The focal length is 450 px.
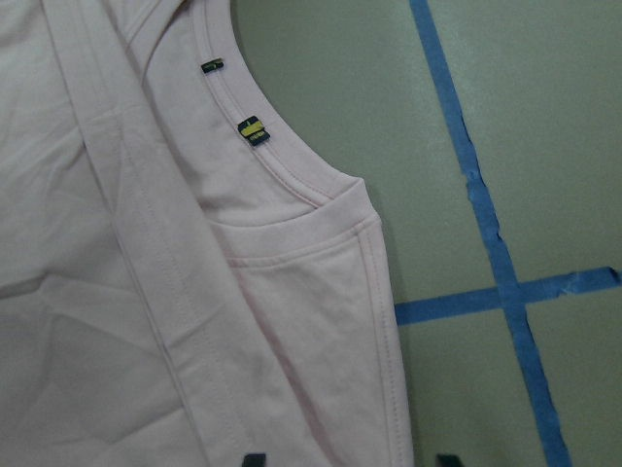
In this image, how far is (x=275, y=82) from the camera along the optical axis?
24.9 cm

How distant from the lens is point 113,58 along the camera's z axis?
0.262 metres

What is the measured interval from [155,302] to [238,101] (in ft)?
0.376

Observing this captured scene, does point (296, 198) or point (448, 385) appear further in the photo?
point (296, 198)

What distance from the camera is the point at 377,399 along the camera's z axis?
0.196 m

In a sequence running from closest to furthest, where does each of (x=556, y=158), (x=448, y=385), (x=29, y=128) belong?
(x=448, y=385)
(x=556, y=158)
(x=29, y=128)

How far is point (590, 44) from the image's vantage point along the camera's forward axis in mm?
238

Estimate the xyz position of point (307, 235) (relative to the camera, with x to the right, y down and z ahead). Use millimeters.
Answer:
(-2, 2, 220)

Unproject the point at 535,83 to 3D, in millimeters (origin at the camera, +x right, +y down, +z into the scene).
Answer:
(116, -78, 234)

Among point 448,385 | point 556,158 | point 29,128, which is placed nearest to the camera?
point 448,385

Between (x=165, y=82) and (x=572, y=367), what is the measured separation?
25.0 cm

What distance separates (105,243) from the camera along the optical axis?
0.747 ft

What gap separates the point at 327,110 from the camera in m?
0.240

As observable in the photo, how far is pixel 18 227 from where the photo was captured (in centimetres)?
23.4

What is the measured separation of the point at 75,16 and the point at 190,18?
0.240 feet

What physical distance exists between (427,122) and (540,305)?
104 millimetres

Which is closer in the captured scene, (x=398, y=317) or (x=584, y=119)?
(x=398, y=317)

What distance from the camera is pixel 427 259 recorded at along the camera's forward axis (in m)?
0.212

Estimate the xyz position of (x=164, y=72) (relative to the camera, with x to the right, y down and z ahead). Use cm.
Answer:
(-8.4, -9.1, 25.6)

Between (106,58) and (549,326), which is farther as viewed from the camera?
(106,58)

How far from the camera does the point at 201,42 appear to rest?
260mm

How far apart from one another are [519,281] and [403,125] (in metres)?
0.096
